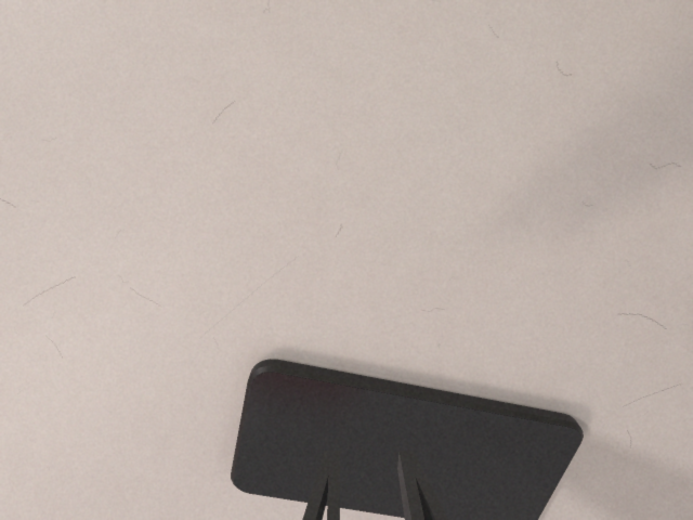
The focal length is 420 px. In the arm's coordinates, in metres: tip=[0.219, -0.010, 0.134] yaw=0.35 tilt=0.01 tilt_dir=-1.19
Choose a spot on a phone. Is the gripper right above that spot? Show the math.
Phone: at (384, 419)
Where the gripper would land: (359, 338)
Error right in the image ≈ 0.012 m
Error up in the image ≈ -0.035 m
Image right, in the arm's axes = (cos(yaw), sin(yaw)) = (cos(0.35), sin(0.35)) = (0.939, 0.343)
Image up, in the arm's axes = (-sin(yaw), cos(yaw)) = (-0.343, 0.939)
Move = error right × image right + error up × image up = 0.012 × (0.939, 0.343) + (-0.035) × (-0.343, 0.939) = (0.023, -0.029) m
Goal = tip + move = (0.219, -0.010) + (0.023, -0.029) = (0.242, -0.039) m
Distance to move = √(0.023² + (-0.029)²) = 0.037 m
Lined up (within 0.02 m)? 0.037 ≥ 0.02, so no
